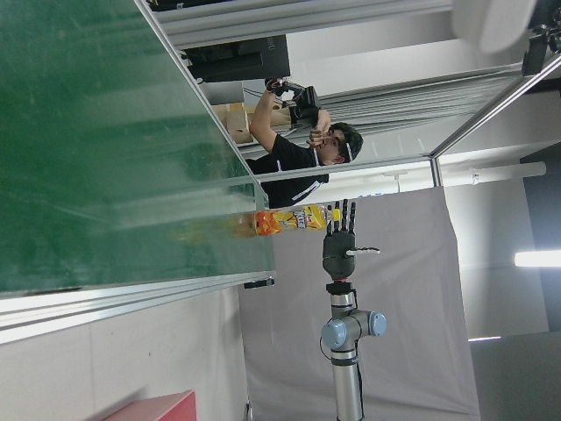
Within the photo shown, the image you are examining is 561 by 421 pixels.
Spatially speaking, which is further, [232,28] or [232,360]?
[232,360]

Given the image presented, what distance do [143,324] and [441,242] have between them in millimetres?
1303

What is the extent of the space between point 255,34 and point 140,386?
635 millimetres

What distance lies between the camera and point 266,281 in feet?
4.724

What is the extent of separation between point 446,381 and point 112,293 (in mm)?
1683

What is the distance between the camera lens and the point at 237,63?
1.183 meters

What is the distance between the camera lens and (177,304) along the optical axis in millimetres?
959

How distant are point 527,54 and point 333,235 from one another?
2.510ft

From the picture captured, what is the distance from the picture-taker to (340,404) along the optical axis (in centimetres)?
118.5

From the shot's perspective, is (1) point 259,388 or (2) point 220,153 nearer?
(2) point 220,153

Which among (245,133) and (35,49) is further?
(245,133)

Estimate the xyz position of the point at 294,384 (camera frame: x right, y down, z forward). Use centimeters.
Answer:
(5.0, 70.7, 164.1)

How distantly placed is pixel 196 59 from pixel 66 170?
1120 millimetres

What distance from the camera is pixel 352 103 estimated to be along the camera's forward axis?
111.51 inches

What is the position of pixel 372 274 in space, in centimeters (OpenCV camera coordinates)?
(37.9, 26.7, 168.6)

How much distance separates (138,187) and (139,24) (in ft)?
0.516

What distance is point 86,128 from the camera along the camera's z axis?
245 mm

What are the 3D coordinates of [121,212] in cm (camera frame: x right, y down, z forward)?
(-11.0, 0.2, 27.9)

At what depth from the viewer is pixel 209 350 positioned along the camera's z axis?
1.180m

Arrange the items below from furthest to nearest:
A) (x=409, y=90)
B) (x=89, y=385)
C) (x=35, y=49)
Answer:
(x=409, y=90) > (x=89, y=385) > (x=35, y=49)

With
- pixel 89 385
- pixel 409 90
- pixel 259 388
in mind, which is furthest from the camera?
pixel 409 90

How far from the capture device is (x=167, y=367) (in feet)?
2.827

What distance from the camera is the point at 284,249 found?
5.634ft
